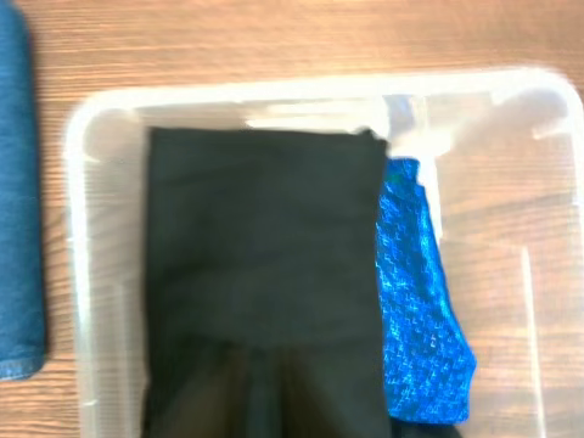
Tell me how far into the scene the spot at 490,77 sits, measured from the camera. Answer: 22.5 centimeters, roughly.
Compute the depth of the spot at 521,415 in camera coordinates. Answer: It's about 36.4 centimeters away.
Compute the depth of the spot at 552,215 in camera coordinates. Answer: 23.8 centimeters or so.
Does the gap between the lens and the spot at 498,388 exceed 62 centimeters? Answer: no
